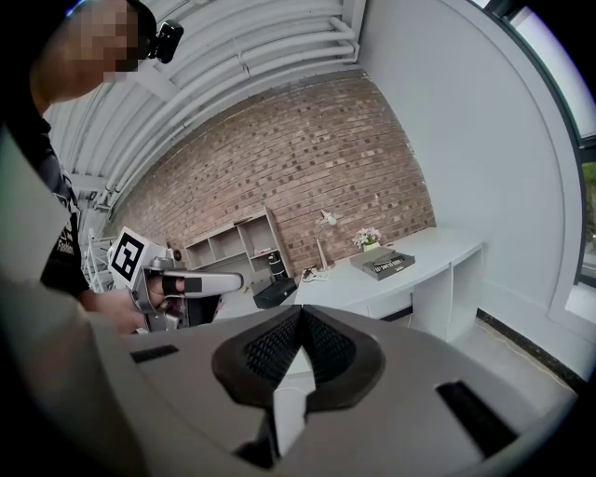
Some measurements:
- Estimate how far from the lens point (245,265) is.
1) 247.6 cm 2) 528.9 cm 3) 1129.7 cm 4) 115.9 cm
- 4
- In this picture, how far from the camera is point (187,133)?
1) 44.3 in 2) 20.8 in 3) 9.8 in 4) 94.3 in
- 1
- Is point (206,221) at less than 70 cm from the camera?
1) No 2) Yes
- 1
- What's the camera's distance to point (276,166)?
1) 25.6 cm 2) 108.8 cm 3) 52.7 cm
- 2
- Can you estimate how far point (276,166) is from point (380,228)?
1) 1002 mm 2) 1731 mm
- 1
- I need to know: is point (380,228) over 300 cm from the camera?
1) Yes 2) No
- 2
